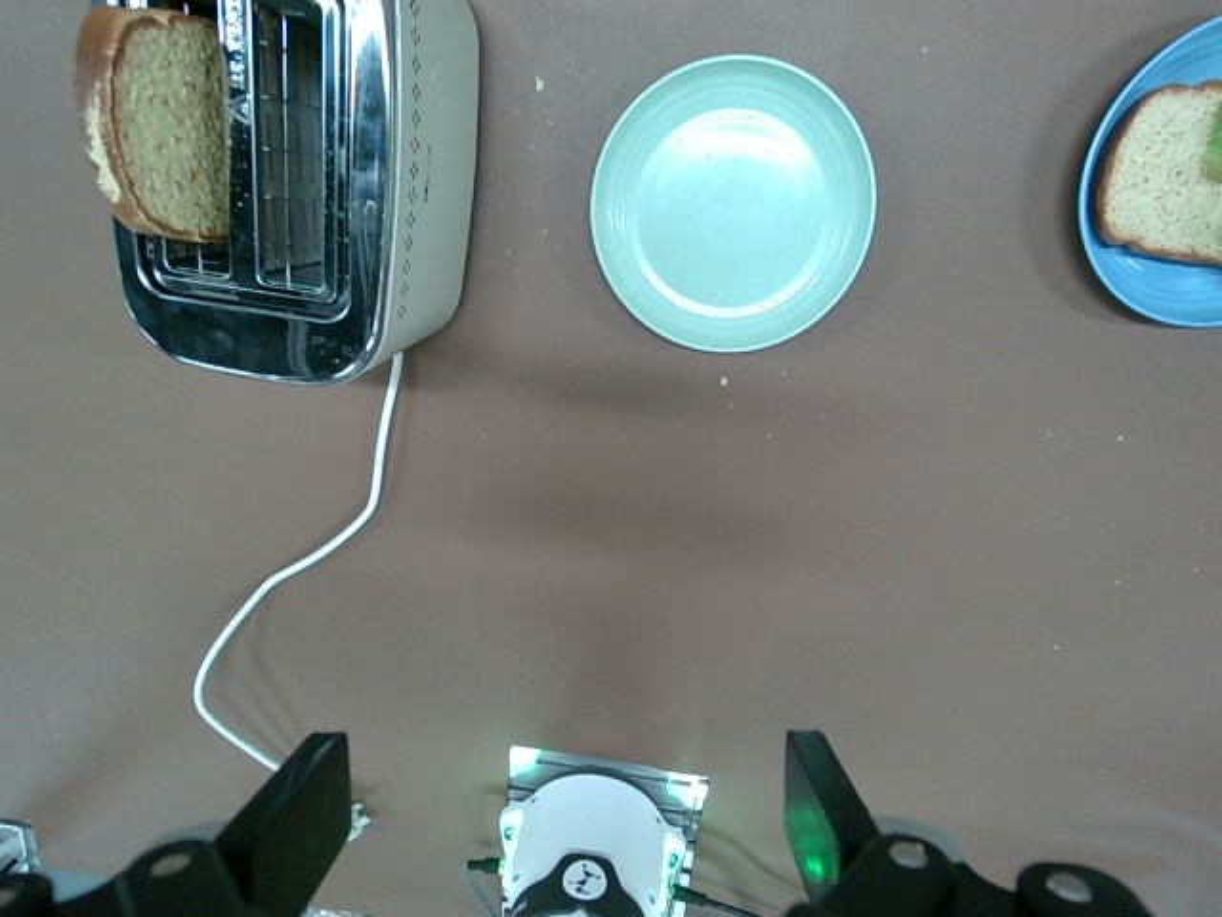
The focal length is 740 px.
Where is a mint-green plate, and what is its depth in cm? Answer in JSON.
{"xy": [734, 201], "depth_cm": 53.1}
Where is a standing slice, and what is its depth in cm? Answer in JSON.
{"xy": [165, 125], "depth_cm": 35.7}
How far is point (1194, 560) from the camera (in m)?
0.60
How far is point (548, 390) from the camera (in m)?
0.60
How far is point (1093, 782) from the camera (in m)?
0.69
